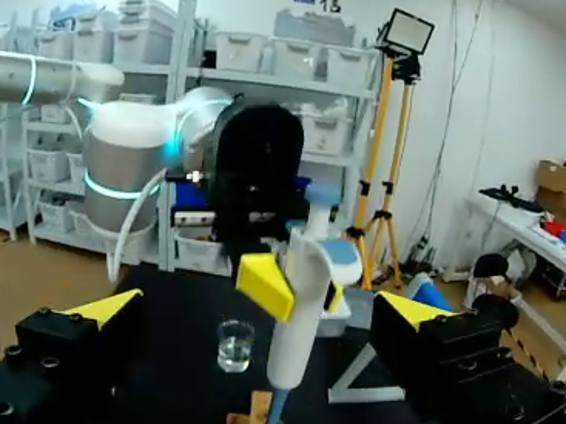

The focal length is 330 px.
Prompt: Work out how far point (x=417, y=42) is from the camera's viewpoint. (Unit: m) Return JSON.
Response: {"answer_m": 1.50}

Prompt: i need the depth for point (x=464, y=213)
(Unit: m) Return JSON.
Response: {"answer_m": 2.63}

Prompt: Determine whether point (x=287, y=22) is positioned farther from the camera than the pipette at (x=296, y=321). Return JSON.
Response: {"answer": true}

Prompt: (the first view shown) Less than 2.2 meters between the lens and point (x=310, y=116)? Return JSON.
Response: {"answer": true}

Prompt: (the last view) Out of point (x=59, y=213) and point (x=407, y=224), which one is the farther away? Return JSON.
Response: {"answer": "point (x=407, y=224)"}

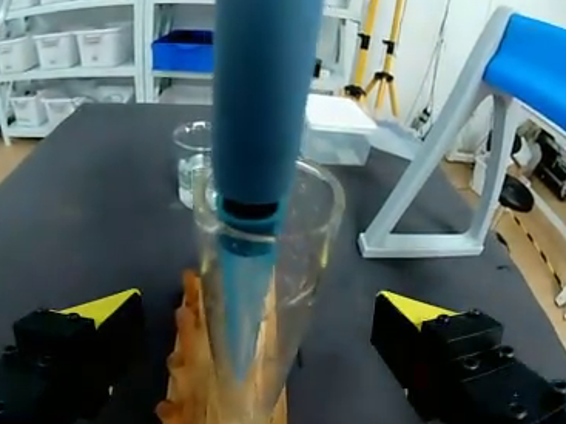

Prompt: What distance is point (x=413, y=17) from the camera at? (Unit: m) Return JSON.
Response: {"answer_m": 1.91}

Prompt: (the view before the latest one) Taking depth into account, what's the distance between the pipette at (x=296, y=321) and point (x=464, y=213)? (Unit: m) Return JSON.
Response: {"answer_m": 2.95}

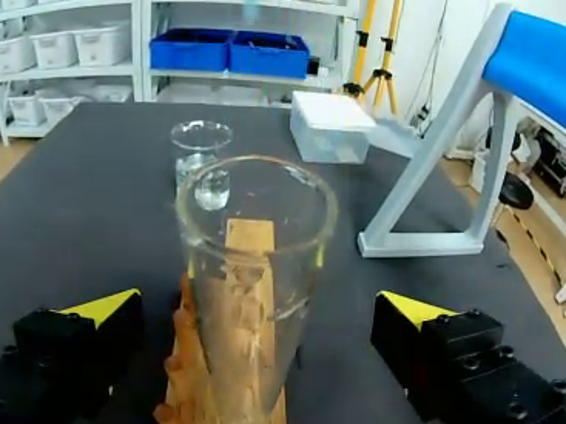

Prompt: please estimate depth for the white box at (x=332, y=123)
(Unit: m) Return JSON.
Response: {"answer_m": 0.44}

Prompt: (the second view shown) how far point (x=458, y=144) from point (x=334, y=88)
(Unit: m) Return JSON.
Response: {"answer_m": 1.48}

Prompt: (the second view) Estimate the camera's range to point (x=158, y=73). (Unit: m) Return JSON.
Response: {"answer_m": 1.53}

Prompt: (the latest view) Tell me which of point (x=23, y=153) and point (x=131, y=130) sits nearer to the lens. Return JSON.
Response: {"answer": "point (x=131, y=130)"}

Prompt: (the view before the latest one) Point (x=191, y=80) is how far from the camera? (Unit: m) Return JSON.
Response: {"answer_m": 2.01}

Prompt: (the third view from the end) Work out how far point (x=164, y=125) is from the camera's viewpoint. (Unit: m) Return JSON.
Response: {"answer_m": 0.35}

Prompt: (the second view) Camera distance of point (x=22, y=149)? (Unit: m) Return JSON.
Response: {"answer_m": 1.71}

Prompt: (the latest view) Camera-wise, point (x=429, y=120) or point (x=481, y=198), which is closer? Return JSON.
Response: {"answer": "point (x=481, y=198)"}

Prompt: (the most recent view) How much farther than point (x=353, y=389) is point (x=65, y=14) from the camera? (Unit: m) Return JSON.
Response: {"answer_m": 1.40}

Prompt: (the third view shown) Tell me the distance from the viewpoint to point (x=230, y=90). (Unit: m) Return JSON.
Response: {"answer_m": 1.97}

